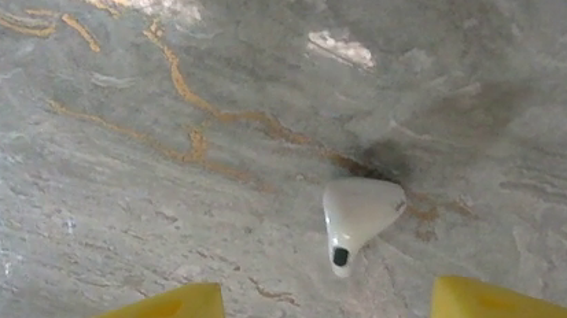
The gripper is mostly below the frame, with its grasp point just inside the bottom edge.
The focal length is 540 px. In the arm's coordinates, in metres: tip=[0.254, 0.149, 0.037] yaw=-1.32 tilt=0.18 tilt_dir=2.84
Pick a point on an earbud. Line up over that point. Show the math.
Earbud: at (361, 207)
Spot straight below the gripper: (334, 226)
Gap right in the picture: about 0.006 m
Gap up in the picture: about 0.004 m
Picture right, in the arm's axes = (cos(yaw), sin(yaw)) = (cos(-1.32), sin(-1.32)) = (0.248, -0.969)
Picture up, in the arm's axes = (-sin(yaw), cos(yaw)) = (0.969, 0.248)
Move = gap right * picture right + gap up * picture up = 0.006 * (0.248, -0.969) + 0.004 * (0.969, 0.248) = (0.005, -0.005) m
Goal = tip + move = (0.254, 0.149) + (0.005, -0.005) = (0.259, 0.144) m
Length of the move = sqrt(0.005^2 + (-0.005)^2) = 0.007 m
Lined up before the move (within 0.02 m)? 0.007 < 0.02, so yes
